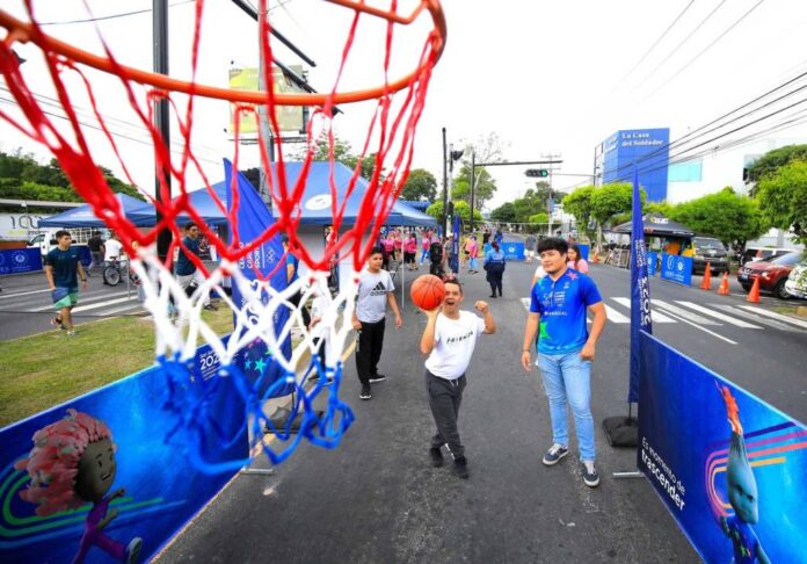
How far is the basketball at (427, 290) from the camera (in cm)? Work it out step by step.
Edge pixels: (427, 273), (427, 311)
True size ≈ 28.1 cm
Size in pixels = 311 − 273 = 38 px
Focal length ≈ 450 px
Distance from the camera = focal length × true size ÷ size in pixels = 450 × 28.1 ÷ 38 = 332.8 cm
